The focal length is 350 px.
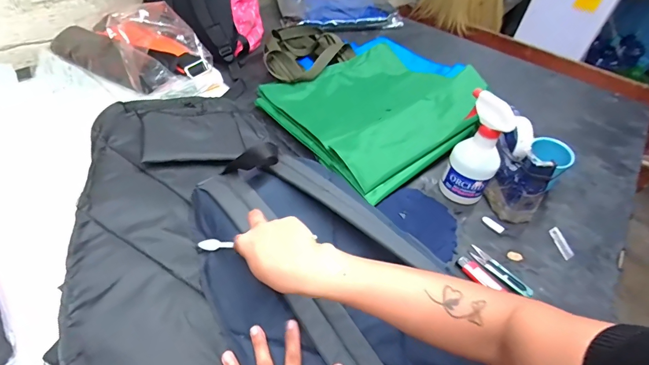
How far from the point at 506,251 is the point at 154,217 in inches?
21.03

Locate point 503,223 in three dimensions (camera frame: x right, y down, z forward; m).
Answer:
(0.306, 0.070, 0.601)

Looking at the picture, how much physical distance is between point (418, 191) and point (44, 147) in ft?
2.19

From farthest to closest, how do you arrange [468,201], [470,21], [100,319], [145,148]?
[470,21] > [468,201] > [145,148] > [100,319]

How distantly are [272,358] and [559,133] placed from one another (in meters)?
0.84

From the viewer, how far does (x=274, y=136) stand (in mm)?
718

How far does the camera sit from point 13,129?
630 mm

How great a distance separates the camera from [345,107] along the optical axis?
769 mm

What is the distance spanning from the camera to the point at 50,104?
0.68m

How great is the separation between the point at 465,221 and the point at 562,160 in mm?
214

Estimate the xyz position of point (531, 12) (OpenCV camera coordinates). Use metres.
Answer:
(0.996, -0.820, 1.691)

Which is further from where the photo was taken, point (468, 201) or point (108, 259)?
point (468, 201)

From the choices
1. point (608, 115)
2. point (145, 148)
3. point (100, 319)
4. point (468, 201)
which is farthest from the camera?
point (608, 115)

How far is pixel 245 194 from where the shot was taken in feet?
1.64

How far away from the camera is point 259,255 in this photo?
13.83 inches

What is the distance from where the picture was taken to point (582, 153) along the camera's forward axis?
0.79m

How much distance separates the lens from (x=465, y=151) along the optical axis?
0.58m

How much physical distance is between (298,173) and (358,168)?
112 mm

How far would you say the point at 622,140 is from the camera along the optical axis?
0.84 metres

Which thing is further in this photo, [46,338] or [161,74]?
[161,74]

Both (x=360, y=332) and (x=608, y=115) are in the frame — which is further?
(x=608, y=115)

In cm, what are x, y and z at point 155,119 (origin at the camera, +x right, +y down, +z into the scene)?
(-26.9, -10.1, 55.9)

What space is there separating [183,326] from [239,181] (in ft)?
0.67
